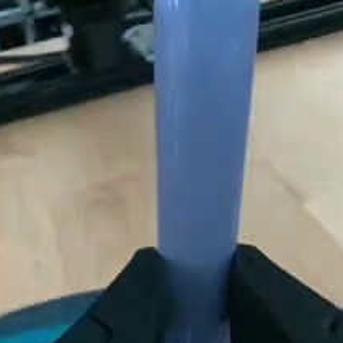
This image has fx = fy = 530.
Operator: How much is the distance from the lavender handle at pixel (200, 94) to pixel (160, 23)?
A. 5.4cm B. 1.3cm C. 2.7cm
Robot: B
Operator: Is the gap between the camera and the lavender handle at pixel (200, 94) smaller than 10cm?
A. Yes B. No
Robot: A
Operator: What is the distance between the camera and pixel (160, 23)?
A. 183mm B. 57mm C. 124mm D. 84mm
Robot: D
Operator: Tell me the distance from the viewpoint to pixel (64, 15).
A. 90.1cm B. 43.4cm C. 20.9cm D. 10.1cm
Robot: B
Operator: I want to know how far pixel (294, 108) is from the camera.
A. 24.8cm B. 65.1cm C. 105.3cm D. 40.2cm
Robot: D
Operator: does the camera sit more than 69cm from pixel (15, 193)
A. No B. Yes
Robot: A
